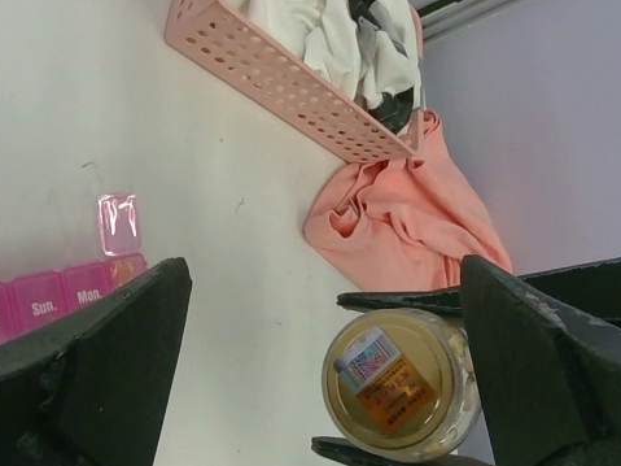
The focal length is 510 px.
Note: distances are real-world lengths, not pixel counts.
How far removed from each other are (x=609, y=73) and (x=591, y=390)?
72.4 cm

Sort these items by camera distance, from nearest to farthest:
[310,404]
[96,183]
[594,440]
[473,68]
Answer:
[594,440] → [96,183] → [310,404] → [473,68]

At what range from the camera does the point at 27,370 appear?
76 millimetres

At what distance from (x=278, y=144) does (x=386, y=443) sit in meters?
0.393

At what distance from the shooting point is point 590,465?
0.076 meters

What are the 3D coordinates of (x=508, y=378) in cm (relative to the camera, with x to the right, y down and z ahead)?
(4.3, 3.2, 11.0)

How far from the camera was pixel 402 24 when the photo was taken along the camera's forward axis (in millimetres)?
523

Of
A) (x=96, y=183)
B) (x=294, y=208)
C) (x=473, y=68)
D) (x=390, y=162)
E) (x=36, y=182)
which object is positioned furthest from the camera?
(x=473, y=68)

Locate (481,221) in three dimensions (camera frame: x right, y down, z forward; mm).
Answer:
(226, -16, 658)

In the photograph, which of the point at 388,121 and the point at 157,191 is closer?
the point at 157,191

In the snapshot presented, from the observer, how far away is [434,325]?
147mm

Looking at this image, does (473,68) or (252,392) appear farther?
(473,68)

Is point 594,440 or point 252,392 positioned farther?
point 252,392

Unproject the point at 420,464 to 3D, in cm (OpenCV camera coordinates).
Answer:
(3.7, 7.8, 17.3)

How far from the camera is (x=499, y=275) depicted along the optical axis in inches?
4.79

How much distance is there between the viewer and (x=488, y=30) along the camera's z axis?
2.582ft

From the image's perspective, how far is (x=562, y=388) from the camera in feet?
0.279

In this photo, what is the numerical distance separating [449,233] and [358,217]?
0.158 m

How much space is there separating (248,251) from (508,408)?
0.352 metres

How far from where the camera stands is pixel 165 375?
0.427 feet

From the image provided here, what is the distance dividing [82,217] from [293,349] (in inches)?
8.62

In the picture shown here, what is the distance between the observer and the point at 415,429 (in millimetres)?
137

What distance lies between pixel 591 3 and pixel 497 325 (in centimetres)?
75.5
